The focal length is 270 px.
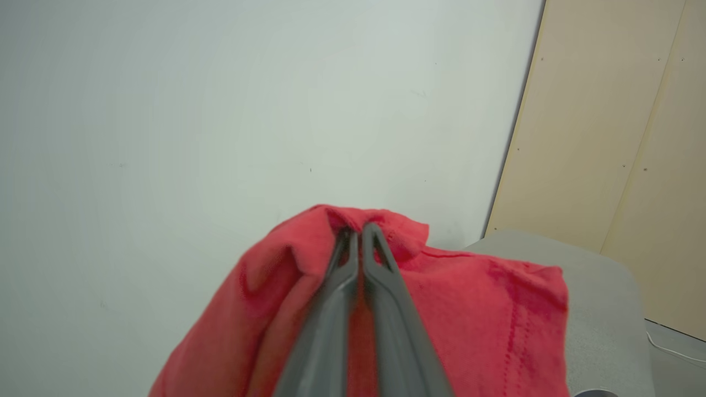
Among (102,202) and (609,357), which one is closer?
(102,202)

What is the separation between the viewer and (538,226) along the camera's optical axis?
1509 mm

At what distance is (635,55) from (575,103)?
0.285 metres

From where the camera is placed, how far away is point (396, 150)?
86.0 cm

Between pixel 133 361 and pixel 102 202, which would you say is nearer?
pixel 102 202

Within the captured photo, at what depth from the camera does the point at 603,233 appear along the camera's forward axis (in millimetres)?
1323

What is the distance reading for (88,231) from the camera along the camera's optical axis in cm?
38.7

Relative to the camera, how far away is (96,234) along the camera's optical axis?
1.295 ft

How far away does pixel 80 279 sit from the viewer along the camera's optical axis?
39.4 cm

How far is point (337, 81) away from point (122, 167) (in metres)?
0.461

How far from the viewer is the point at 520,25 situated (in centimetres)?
125.3

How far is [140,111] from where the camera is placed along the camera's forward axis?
15.57 inches

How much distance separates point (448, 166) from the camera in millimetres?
1126

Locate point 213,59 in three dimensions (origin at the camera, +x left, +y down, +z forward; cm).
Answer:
(23.8, -25.9, 44.3)

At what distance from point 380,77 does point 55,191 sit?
27.56 inches

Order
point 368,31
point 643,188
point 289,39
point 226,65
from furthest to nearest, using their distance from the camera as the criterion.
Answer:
1. point 643,188
2. point 368,31
3. point 289,39
4. point 226,65

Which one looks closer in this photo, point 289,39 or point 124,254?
point 124,254

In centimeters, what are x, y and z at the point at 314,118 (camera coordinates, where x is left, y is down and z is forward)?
(9.2, -21.5, 61.8)

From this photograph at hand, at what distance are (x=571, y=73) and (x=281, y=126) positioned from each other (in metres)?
1.508

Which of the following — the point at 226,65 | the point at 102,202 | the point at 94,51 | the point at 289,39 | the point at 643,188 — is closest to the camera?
the point at 94,51

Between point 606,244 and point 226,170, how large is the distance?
1751 mm

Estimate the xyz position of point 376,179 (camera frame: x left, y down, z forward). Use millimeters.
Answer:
(-70, -100, 830)

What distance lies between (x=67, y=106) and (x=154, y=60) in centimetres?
13.1
